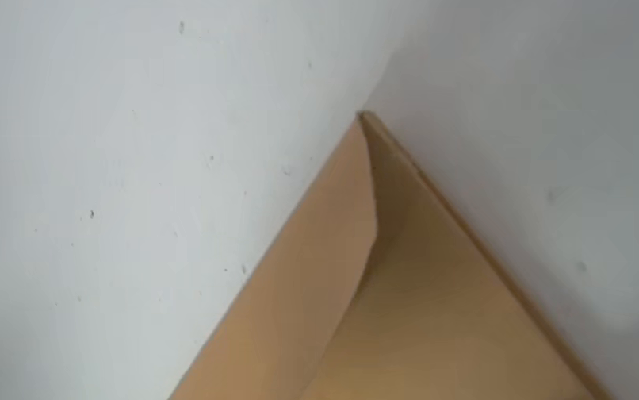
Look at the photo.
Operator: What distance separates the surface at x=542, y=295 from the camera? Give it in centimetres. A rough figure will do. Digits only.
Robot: 10
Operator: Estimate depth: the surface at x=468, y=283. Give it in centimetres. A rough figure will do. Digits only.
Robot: 11
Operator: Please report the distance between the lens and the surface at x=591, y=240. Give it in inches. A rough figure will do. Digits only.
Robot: 4
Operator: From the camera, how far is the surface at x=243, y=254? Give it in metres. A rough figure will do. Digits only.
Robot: 0.15
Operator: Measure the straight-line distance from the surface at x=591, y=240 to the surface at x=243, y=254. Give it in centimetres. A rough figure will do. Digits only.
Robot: 8
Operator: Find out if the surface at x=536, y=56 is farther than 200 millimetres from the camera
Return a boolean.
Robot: False
